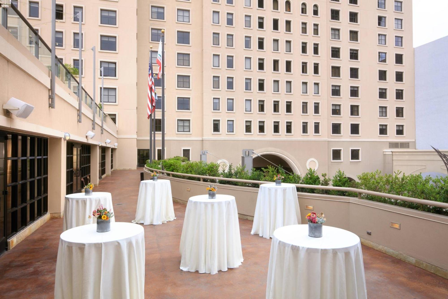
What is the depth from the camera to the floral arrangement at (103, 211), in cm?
414.8
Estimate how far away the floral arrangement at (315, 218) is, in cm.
392.1
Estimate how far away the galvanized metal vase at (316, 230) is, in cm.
388.9
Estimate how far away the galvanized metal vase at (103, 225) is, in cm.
414.1
